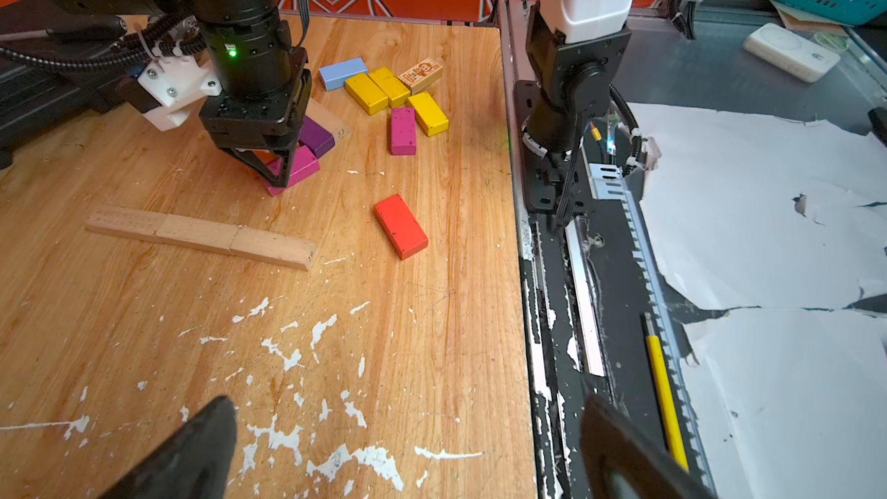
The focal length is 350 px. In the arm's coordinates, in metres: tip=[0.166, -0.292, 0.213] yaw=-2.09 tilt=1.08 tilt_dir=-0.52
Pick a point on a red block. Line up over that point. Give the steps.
Red block: at (400, 225)
Spot straight below the gripper: (409, 449)
Offset right in the picture ≈ -0.008 m
Offset up in the picture ≈ 0.176 m
Picture right, in the arm's axes = (cos(yaw), sin(yaw)) = (cos(-2.09), sin(-2.09)) = (-0.496, -0.868)
Picture up, in the arm's axes = (-sin(yaw), cos(yaw)) = (0.868, -0.496)
Move = offset right * picture right + offset up * picture up = -0.008 * (-0.496, -0.868) + 0.176 * (0.868, -0.496) = (0.157, -0.080) m
New position = tip + move = (0.166, -0.292) + (0.157, -0.080) = (0.323, -0.372) m
Length of the move = sqrt(0.157^2 + (-0.080)^2) = 0.176 m
Lined up before the move (within 0.02 m)? 0.176 >= 0.02, so no
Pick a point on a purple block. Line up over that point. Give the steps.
Purple block: at (404, 116)
Spot straight below the gripper: (409, 449)
Offset right in the picture ≈ -0.006 m
Offset up in the picture ≈ 0.321 m
Picture right, in the arm's axes = (cos(yaw), sin(yaw)) = (cos(-2.09), sin(-2.09)) = (-0.496, -0.868)
Picture up, in the arm's axes = (-sin(yaw), cos(yaw)) = (0.868, -0.496)
Move = offset right * picture right + offset up * picture up = -0.006 * (-0.496, -0.868) + 0.321 * (0.868, -0.496) = (0.282, -0.154) m
New position = tip + move = (0.166, -0.292) + (0.282, -0.154) = (0.448, -0.446) m
Length of the move = sqrt(0.282^2 + (-0.154)^2) = 0.321 m
Lined up before the move (within 0.02 m)? 0.321 >= 0.02, so no
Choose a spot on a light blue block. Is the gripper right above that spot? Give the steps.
Light blue block: at (335, 73)
Spot straight below the gripper: (409, 449)
Offset right in the picture ≈ -0.098 m
Offset up in the picture ≈ 0.398 m
Picture right, in the arm's axes = (cos(yaw), sin(yaw)) = (cos(-2.09), sin(-2.09)) = (-0.496, -0.868)
Picture up, in the arm's axes = (-sin(yaw), cos(yaw)) = (0.868, -0.496)
Move = offset right * picture right + offset up * picture up = -0.098 * (-0.496, -0.868) + 0.398 * (0.868, -0.496) = (0.394, -0.112) m
New position = tip + move = (0.166, -0.292) + (0.394, -0.112) = (0.560, -0.404) m
Length of the move = sqrt(0.394^2 + (-0.112)^2) = 0.410 m
Lined up (within 0.02 m)? 0.410 >= 0.02, so no
